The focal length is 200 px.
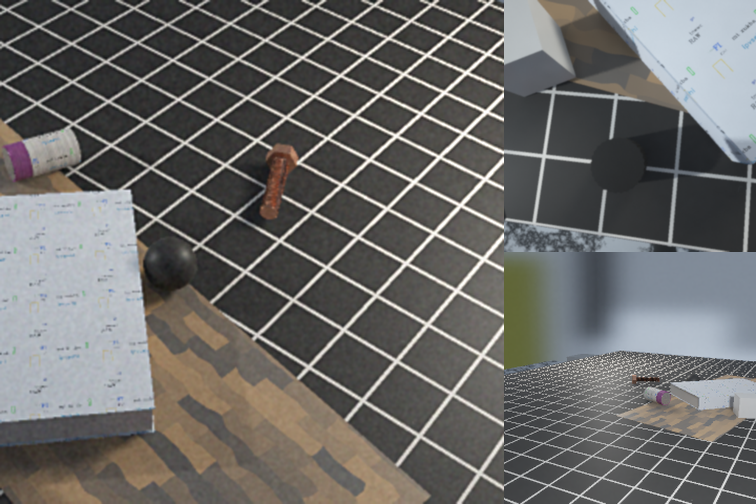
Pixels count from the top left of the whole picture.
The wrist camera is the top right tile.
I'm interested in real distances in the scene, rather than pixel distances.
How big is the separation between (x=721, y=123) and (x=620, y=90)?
7.5 centimetres

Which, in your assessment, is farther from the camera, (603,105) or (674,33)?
(603,105)

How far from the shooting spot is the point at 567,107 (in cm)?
15.2

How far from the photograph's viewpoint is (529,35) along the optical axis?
11.2 centimetres

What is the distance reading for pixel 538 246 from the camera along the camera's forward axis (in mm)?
1045

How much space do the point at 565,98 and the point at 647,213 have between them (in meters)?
0.102

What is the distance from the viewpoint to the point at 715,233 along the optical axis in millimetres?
127

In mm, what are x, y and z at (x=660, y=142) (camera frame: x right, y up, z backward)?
(22, -12, -139)

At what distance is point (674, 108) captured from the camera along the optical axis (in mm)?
139

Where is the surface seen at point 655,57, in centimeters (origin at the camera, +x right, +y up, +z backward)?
(1.5, 4.1, -11.5)

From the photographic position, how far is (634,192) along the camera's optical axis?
0.138m

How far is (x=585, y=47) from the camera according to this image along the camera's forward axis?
0.154 metres

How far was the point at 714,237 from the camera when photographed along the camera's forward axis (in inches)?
5.01

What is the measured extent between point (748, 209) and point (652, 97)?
0.100 m

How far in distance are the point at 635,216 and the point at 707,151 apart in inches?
2.62

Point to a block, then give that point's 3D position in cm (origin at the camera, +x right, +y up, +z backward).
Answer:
(513, 45), at (-6.4, 4.4, -11.3)
